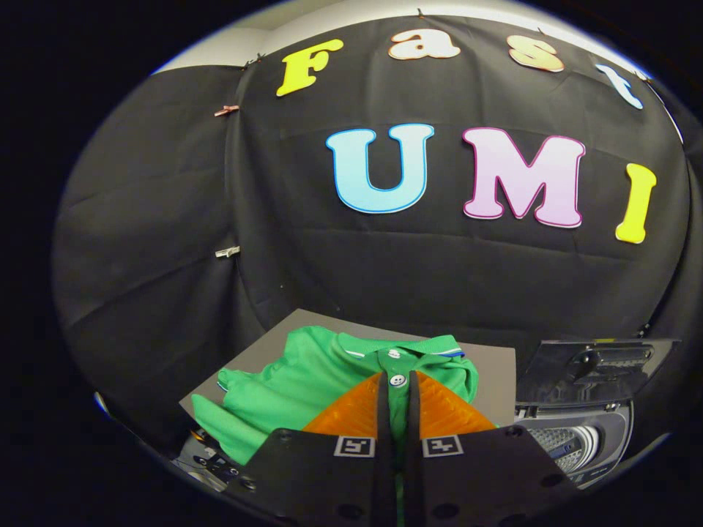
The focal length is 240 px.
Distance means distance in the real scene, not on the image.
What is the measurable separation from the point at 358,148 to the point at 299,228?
40.5 cm

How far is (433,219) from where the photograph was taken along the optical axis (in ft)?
2.225

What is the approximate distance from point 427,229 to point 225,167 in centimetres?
98.4

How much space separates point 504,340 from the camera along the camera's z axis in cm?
71.2

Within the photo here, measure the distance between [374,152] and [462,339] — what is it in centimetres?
81.9

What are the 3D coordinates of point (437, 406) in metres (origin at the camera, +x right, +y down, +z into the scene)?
(0.035, 0.075, 0.085)

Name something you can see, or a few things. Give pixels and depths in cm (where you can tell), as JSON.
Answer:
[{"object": "washing machine", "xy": [573, 439]}, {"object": "green polo shirt", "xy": [294, 388]}, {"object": "grey tabletop", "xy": [496, 380], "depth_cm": 22.6}]

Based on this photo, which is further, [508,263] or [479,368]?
[508,263]

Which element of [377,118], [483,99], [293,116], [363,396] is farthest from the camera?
[293,116]

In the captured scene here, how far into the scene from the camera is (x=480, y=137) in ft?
1.694

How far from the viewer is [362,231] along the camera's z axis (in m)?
0.799

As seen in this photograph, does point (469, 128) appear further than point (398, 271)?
No

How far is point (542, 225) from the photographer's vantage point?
1.723 feet

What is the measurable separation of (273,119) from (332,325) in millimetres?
944

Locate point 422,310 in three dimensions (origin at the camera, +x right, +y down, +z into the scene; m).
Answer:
(0.249, 0.195, 0.815)

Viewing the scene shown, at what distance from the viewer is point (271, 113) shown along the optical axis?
30.66 inches

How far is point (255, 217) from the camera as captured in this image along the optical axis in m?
1.002

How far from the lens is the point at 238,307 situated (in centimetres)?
111.9
